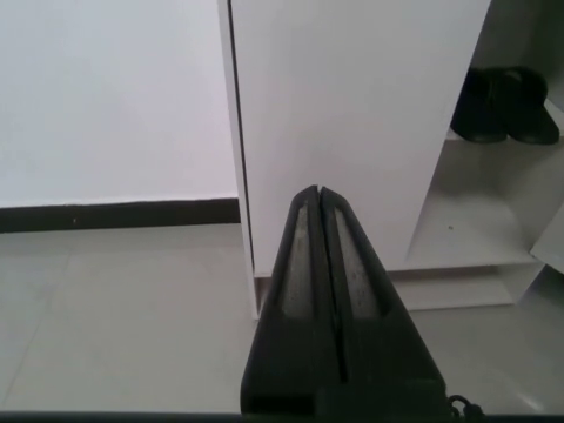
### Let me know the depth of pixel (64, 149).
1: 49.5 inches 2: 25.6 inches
2

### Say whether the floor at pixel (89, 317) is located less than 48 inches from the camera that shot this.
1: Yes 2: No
1

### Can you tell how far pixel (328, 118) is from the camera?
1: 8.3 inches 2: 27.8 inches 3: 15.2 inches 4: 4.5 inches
3

